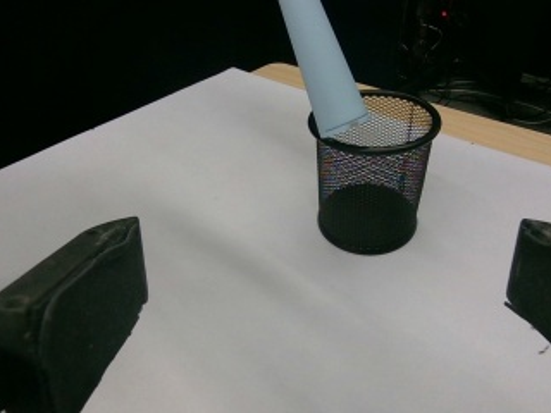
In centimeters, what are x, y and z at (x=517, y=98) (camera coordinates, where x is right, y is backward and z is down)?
(110.8, -165.2, -49.3)

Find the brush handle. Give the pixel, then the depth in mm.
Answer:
(319, 66), 219 mm

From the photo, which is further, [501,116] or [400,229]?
[501,116]

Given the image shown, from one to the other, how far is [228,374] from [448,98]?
182.2 cm

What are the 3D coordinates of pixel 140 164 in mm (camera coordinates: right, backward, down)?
(-151, -428, -47)

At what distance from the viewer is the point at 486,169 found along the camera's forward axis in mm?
349

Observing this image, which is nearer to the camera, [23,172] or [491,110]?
[23,172]

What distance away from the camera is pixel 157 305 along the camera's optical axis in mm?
278

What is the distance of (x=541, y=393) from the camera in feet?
0.654

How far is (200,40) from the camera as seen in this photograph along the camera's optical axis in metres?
0.964

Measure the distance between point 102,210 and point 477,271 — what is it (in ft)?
1.104

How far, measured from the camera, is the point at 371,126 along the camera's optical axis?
11.92 inches

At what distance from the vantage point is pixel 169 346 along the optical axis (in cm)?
25.2

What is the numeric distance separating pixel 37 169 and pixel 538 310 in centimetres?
50.2

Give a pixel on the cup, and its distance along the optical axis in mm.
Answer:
[374,172], 239 mm

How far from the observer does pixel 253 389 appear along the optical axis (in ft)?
0.733

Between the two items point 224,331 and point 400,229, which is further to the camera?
point 400,229

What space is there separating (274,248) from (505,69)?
1.576 m

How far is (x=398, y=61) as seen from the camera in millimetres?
1729
